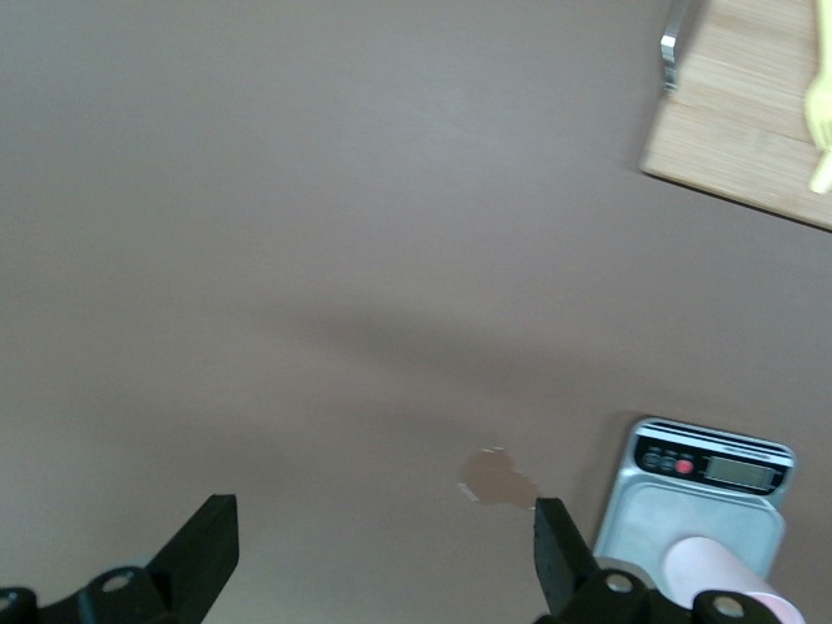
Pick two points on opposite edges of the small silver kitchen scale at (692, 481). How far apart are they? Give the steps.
Physical size ≈ 14.7 cm
Edges: (612, 491), (783, 531)
Size in pixels = √((783 - 612)² + (531 - 491)²) = 176 px
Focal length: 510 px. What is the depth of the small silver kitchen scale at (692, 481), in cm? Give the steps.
Depth = focal length · physical size / size in pixels = 510 · 14.7 / 176 = 42.6 cm
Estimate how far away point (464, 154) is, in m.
0.420
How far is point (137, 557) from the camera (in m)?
0.515
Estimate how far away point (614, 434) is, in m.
0.461
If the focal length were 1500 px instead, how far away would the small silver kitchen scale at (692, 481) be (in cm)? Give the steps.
Depth = focal length · physical size / size in pixels = 1500 · 14.7 / 176 = 125.3 cm
